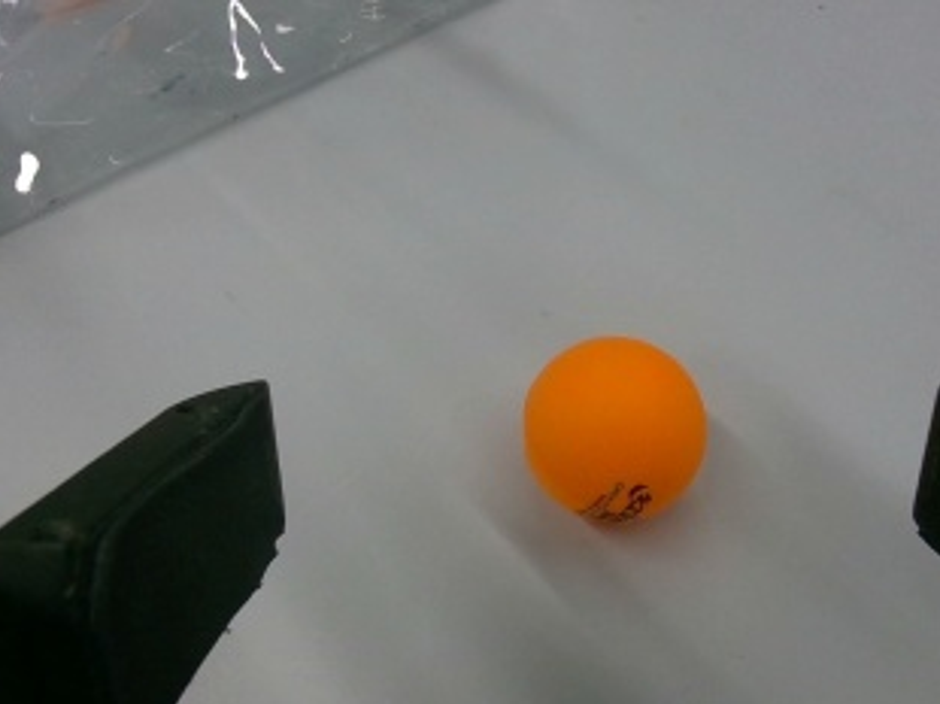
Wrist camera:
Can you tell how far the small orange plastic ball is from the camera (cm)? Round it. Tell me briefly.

Looks like 13 cm.

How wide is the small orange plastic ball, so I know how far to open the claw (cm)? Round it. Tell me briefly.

Maybe 4 cm.

